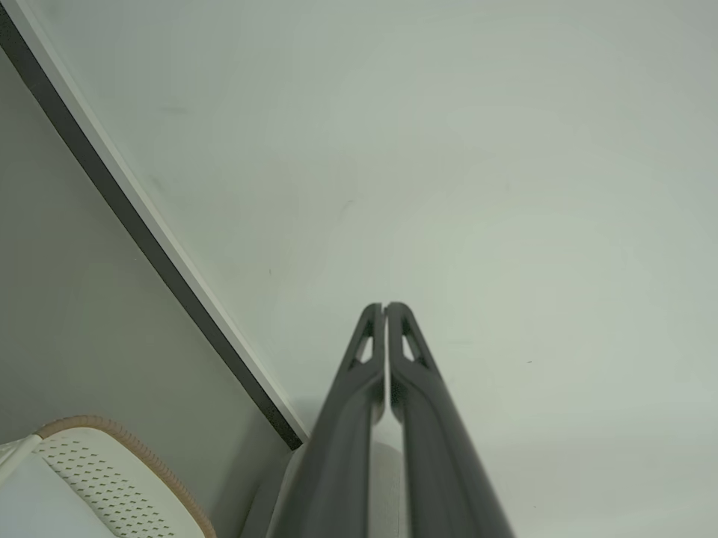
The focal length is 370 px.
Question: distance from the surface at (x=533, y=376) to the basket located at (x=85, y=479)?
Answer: Roughly 73.5 centimetres.

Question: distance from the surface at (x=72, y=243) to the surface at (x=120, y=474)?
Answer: Roughly 34.3 centimetres.

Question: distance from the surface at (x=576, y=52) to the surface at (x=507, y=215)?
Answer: Roughly 22.4 centimetres.

